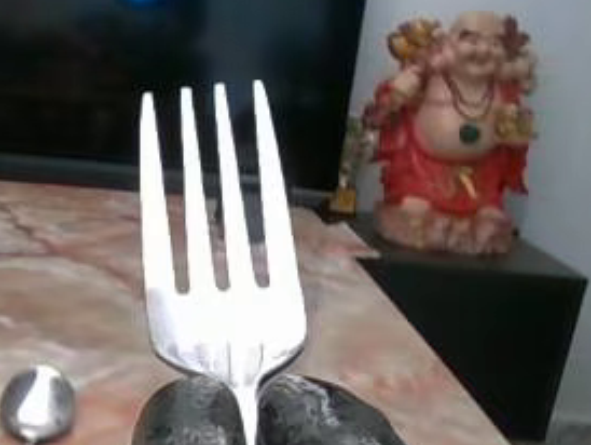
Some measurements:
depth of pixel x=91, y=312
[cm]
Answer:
62.3 cm.
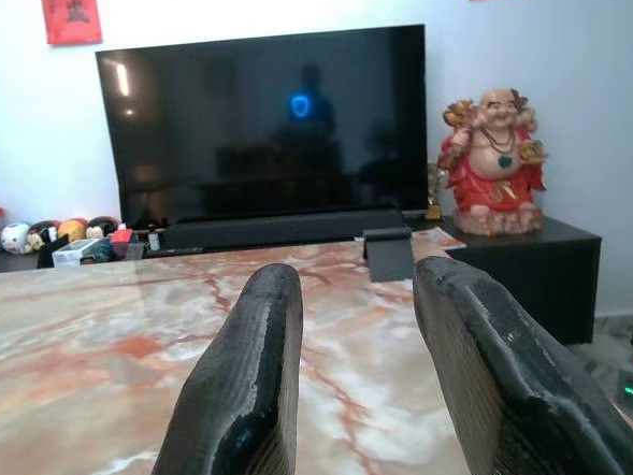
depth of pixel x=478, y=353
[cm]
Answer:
6.6 cm.
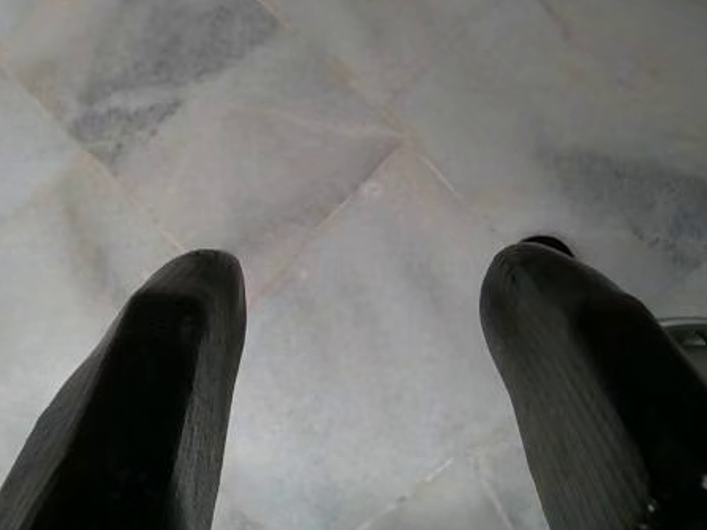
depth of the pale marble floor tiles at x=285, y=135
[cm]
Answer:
67.5 cm.
